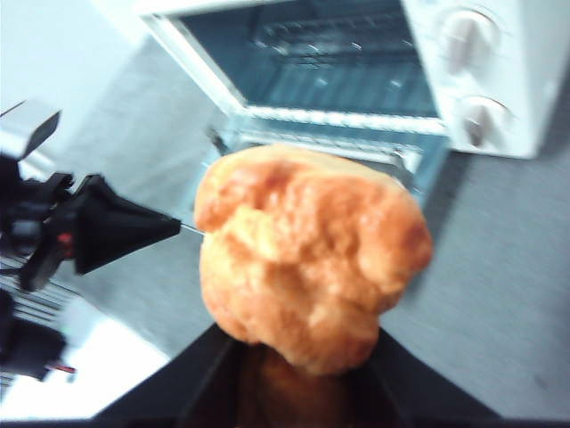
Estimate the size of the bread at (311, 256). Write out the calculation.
Real size ≈ 4.6 cm
Edges: (196, 200), (398, 299)
Size in the image = sqrt((398 - 196)^2 + (299 - 200)^2) = 225 px
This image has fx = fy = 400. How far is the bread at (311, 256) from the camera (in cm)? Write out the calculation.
Distance = focal length * real size / size in the image = 400 * 4.6 / 225 = 8.2 cm
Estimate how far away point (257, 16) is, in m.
0.493
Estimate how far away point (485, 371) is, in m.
0.292
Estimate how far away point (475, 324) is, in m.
0.310
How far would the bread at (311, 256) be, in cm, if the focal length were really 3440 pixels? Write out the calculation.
Distance = focal length * real size / size in the image = 3440 * 4.6 / 225 = 70.3 cm
